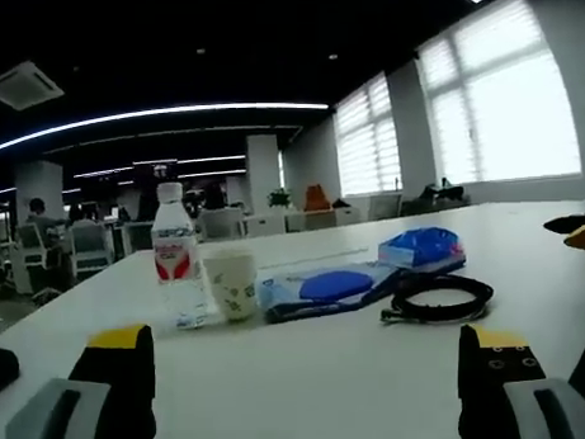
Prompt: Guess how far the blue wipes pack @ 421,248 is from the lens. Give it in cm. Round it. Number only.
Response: 40

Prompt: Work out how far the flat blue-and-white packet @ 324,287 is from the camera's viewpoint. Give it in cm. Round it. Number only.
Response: 38

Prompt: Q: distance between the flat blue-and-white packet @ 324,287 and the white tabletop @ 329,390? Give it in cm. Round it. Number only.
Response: 21

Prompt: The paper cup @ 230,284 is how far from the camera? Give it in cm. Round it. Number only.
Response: 32

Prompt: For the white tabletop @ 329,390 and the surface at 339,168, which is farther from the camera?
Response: surface at 339,168

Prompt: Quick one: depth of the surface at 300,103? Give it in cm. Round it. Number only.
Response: 432

